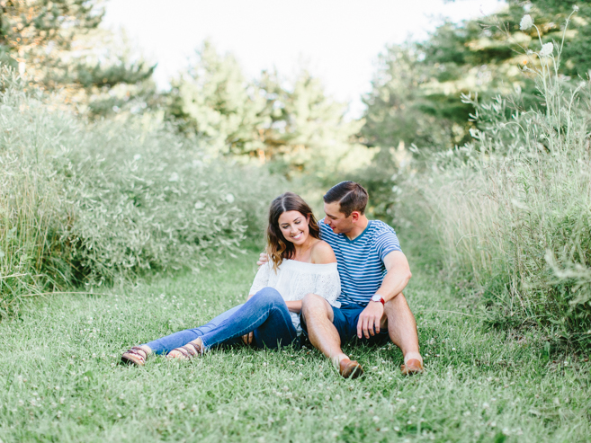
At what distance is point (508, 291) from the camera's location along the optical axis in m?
3.20

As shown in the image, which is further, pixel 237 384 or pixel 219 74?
pixel 219 74

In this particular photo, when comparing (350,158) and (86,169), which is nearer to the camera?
(86,169)

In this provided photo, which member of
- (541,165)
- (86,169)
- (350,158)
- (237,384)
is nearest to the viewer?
(237,384)

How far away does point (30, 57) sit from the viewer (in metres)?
7.18

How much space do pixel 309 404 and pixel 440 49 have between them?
1082 centimetres

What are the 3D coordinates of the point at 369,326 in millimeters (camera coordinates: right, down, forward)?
(398, 567, 2412)

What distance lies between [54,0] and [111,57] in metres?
8.48

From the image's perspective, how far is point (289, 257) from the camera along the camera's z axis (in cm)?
298

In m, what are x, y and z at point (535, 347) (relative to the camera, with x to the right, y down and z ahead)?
(1.38, 0.72, 2.57)

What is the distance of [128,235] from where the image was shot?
4.52 metres

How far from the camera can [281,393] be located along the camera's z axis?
6.80 feet

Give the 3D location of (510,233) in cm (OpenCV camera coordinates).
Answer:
(132, 7, 274)

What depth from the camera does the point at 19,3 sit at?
710 centimetres

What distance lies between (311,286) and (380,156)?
12.5m

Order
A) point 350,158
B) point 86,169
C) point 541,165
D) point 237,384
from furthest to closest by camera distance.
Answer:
point 350,158
point 86,169
point 541,165
point 237,384

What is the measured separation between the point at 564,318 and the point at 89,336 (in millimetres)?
2790

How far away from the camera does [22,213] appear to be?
3721 millimetres

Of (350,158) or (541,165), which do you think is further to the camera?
(350,158)

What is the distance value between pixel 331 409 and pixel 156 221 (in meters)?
3.58

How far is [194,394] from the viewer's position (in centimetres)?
210

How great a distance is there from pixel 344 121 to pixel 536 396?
21649 mm

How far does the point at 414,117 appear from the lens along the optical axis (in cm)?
1693
